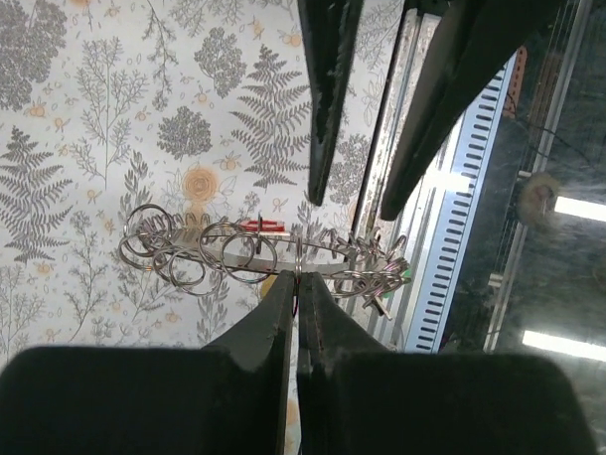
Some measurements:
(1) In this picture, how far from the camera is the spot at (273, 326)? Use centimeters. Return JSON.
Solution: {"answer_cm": 8.8}
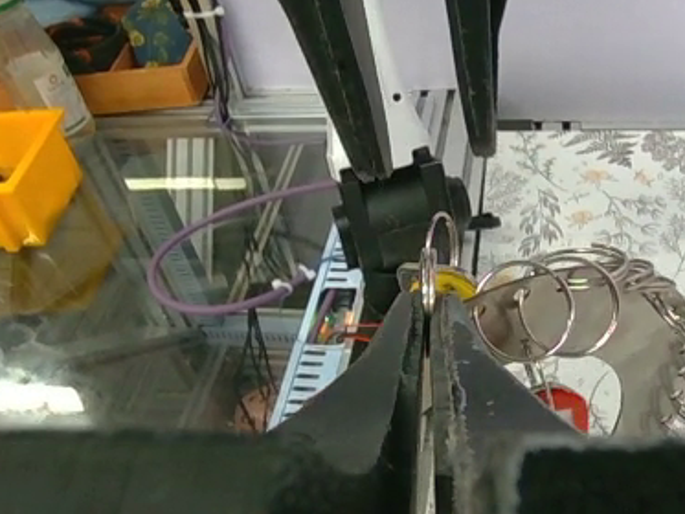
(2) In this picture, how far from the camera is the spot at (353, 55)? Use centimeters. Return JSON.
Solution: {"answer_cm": 14.5}
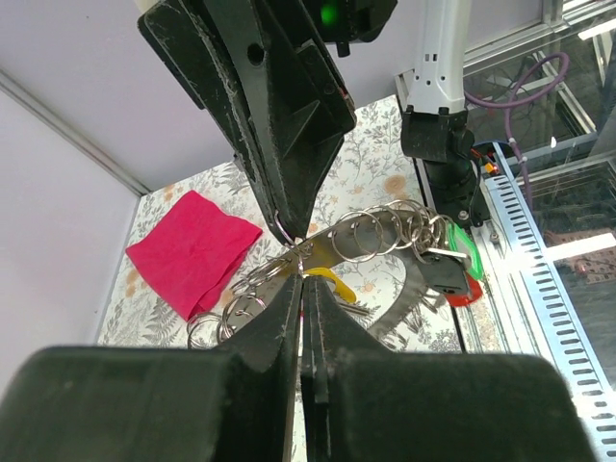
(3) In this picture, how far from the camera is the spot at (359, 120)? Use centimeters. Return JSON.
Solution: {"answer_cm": 77.9}
